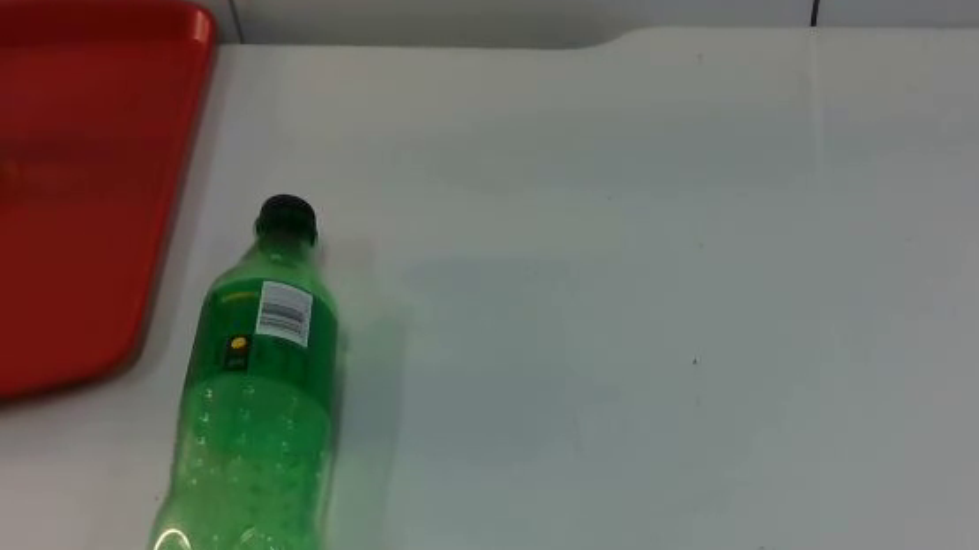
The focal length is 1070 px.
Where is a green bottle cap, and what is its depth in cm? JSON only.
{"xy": [288, 214], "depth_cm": 56.1}
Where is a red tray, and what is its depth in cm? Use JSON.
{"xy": [103, 64], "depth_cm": 72.4}
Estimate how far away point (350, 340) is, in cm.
55.3
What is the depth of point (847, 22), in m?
0.719
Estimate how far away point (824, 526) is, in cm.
46.8
